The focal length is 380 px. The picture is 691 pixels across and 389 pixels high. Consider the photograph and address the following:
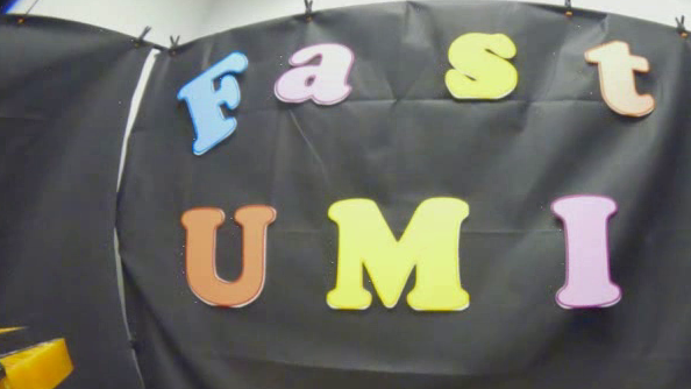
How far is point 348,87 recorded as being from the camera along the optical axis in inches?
40.38

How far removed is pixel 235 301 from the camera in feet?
2.992

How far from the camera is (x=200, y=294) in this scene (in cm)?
94.7

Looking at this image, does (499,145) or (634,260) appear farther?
(499,145)

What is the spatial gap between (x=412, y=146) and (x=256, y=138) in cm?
43.1

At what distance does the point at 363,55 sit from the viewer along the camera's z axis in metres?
1.055

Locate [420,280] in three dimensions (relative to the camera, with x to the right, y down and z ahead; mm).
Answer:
(170, 222, 822)

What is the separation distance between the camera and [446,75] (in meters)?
0.963

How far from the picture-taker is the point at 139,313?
1.009 metres

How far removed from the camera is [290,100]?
3.476 ft

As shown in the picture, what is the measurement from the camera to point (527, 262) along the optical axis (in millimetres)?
745

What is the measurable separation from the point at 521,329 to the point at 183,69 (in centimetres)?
138.9

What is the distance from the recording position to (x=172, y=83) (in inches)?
45.80

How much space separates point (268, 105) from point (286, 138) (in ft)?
0.452

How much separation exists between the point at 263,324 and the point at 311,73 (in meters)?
0.796

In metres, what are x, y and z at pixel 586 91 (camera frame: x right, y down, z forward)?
(0.613, -0.356, 0.830)

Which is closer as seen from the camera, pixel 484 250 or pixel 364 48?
pixel 484 250

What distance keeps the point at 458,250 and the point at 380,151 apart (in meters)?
0.346

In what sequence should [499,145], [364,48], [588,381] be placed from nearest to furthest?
[588,381], [499,145], [364,48]

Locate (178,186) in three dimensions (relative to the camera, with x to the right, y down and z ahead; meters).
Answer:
(-0.508, -0.050, 1.047)

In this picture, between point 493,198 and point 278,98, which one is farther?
point 278,98

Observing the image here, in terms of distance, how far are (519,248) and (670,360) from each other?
0.507m

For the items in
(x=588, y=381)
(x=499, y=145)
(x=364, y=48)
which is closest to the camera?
(x=588, y=381)
